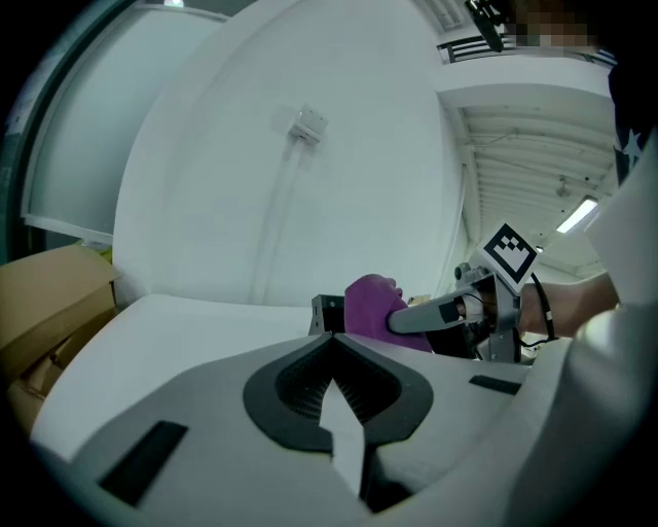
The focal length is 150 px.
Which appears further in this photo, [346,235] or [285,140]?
[346,235]

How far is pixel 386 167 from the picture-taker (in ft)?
1.860

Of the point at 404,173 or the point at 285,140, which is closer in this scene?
the point at 285,140

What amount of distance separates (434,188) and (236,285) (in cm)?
129.4

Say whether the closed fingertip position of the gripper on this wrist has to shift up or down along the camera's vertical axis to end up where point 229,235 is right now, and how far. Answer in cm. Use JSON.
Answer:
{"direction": "up", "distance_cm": 11.8}

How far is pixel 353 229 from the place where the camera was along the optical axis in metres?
0.546

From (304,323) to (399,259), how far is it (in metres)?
0.668

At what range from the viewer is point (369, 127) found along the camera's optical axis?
46.5 cm

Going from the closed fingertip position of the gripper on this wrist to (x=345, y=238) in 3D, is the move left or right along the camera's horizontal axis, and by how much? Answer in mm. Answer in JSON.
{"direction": "right", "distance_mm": 51}

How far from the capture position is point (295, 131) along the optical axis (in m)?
0.330

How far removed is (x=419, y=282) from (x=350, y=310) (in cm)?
119.9

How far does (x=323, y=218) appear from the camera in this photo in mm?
466

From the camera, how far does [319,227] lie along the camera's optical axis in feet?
1.525

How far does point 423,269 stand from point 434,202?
520 mm

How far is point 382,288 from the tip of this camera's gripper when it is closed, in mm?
101

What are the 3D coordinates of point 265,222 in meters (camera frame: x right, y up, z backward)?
(-0.159, 0.101, -0.368)

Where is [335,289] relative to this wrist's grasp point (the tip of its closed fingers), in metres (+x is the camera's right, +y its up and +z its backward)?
(0.017, -0.046, -0.457)

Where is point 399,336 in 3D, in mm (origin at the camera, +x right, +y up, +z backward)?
(84, -87, -166)

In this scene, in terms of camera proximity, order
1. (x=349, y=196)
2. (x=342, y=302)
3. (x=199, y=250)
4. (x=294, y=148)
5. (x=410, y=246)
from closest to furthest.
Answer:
(x=342, y=302) < (x=199, y=250) < (x=294, y=148) < (x=349, y=196) < (x=410, y=246)

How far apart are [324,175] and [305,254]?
245 mm

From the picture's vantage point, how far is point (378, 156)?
0.530 meters

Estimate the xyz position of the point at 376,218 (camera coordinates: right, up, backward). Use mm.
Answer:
(196, 181, -609)

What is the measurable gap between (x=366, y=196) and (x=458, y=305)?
50.4cm

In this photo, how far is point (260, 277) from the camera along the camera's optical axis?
1.299 feet

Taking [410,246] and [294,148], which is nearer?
[294,148]

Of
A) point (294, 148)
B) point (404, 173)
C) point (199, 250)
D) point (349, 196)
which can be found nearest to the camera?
point (199, 250)

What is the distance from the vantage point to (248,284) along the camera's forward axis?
379 millimetres
